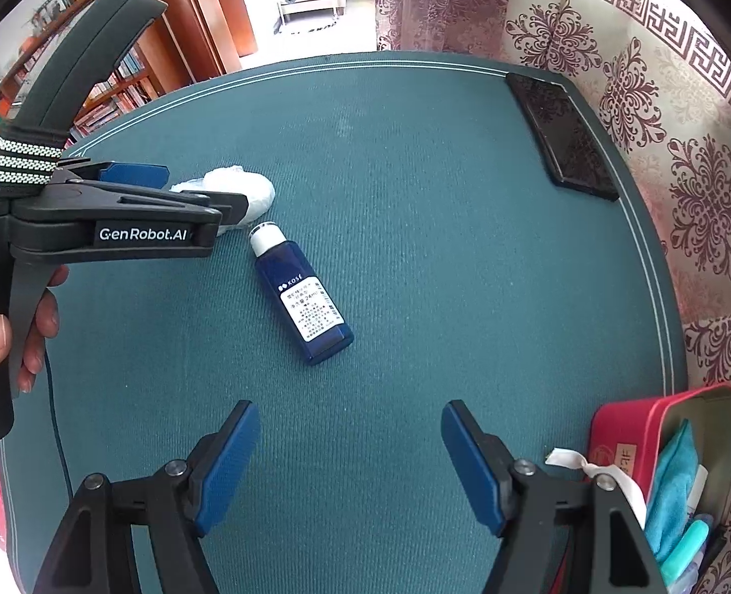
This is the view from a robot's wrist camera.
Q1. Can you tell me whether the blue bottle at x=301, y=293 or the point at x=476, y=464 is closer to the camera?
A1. point at x=476, y=464

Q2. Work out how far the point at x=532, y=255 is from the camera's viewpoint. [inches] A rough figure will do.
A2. 7

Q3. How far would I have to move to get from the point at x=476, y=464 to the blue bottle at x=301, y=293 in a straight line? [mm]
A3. 115

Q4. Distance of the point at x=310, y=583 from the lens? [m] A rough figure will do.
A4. 0.12

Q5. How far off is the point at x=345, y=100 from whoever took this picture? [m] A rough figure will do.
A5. 0.24

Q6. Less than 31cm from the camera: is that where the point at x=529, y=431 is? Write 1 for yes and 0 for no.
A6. 1

